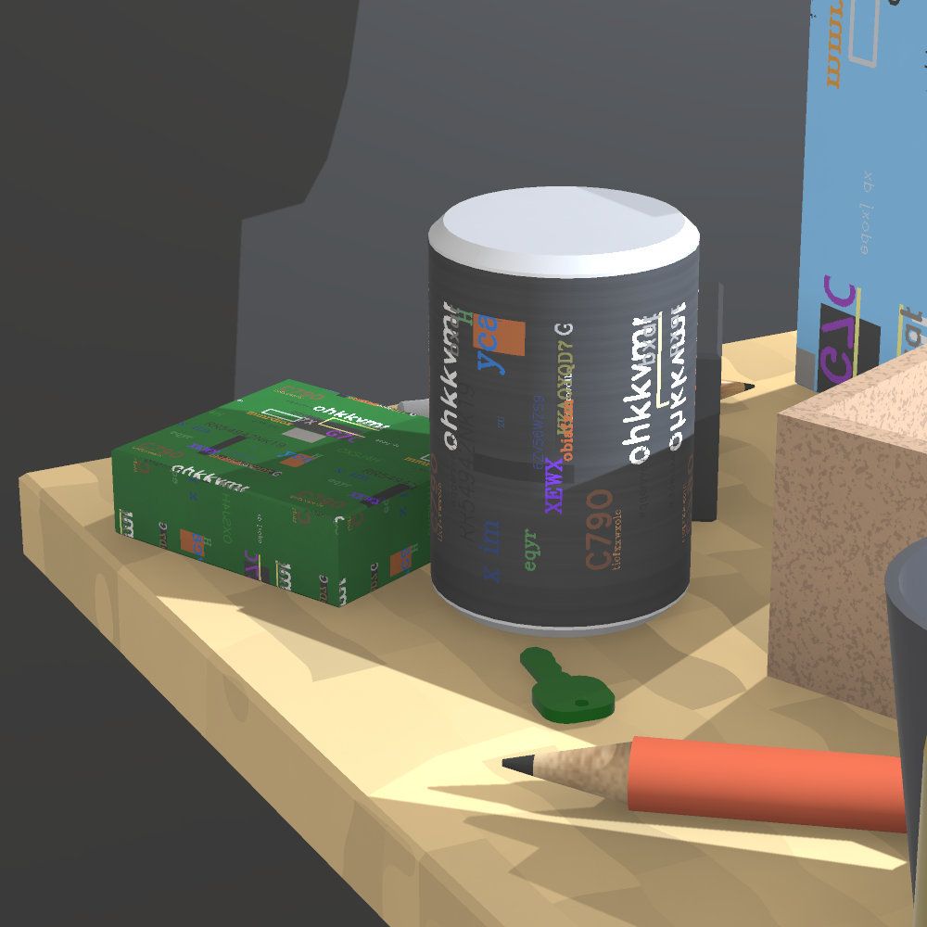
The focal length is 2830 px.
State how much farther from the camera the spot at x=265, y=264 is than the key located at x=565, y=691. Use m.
The spot at x=265, y=264 sits 0.476m further back.
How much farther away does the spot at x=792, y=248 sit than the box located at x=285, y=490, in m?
by 0.541m
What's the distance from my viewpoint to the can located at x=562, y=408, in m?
Roughly 0.751m.
